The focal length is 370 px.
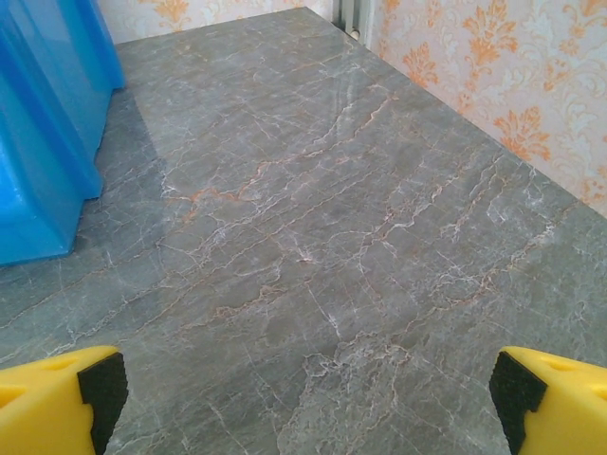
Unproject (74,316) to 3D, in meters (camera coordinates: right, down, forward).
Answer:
(-0.112, 0.044, 0.177)

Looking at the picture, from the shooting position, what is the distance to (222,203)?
227 mm

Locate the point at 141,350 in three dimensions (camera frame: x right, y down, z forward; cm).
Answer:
(-7.5, 5.7, 16.6)

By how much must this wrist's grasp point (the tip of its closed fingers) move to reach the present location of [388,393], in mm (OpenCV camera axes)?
(33, 35, 59)

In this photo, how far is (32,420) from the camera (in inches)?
2.51

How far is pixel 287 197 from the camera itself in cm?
22.9

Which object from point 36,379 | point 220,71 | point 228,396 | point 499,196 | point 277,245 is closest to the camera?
point 36,379

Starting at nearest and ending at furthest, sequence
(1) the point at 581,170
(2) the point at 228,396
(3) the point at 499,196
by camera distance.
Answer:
(2) the point at 228,396, (3) the point at 499,196, (1) the point at 581,170

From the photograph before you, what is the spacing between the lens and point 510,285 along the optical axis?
186 mm

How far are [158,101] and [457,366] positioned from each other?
28.9 cm

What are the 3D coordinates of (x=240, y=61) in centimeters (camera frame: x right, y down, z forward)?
(-6.4, -15.6, 35.2)

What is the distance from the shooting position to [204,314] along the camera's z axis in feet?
0.582

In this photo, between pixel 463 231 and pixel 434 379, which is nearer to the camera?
pixel 434 379

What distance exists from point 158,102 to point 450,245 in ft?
0.826

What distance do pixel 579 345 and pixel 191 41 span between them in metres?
0.408

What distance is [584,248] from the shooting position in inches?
7.88

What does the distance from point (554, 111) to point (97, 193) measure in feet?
1.070

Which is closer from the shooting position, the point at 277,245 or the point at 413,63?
the point at 277,245

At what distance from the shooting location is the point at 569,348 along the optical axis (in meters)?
0.164

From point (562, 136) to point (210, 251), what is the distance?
270mm

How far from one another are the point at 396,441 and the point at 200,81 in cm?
30.8

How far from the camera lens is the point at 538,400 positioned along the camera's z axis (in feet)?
0.249

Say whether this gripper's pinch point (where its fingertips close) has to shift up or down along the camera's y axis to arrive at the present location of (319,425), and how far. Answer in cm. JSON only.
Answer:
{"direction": "down", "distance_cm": 4.4}

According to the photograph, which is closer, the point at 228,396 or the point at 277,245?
the point at 228,396

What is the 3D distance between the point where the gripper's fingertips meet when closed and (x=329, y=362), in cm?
7.3

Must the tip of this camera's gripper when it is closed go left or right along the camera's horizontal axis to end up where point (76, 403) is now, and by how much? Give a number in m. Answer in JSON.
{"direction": "left", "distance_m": 0.048}

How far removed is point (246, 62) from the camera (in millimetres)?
351
